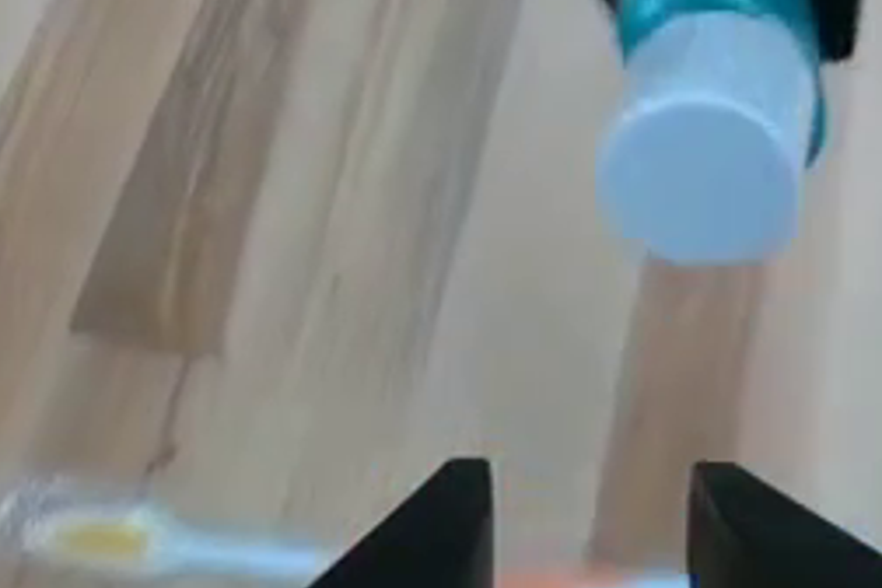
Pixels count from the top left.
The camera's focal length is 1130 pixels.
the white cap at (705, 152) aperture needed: 2.1 cm
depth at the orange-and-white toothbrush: 24.8 cm
